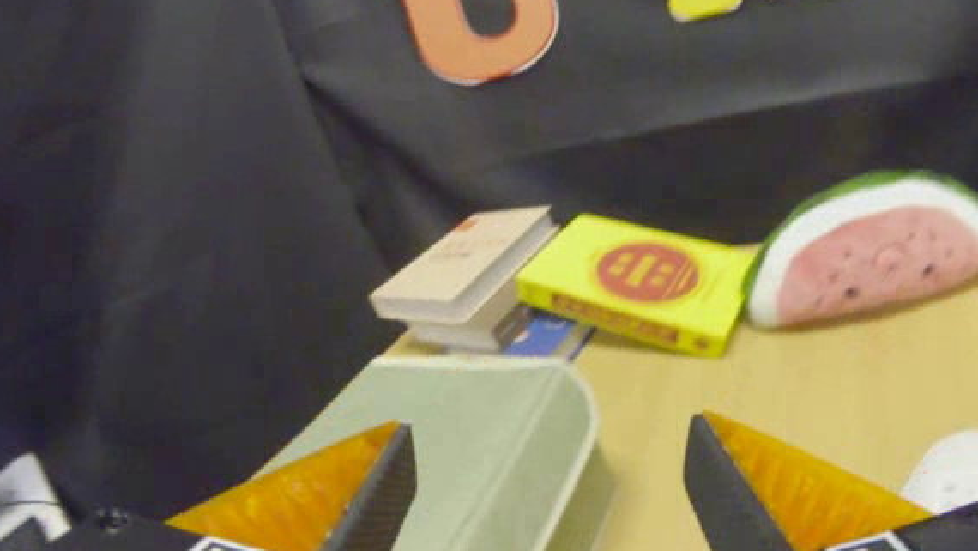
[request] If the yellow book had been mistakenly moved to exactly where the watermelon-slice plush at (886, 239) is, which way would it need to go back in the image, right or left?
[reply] left
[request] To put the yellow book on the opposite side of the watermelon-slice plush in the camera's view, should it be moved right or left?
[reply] right
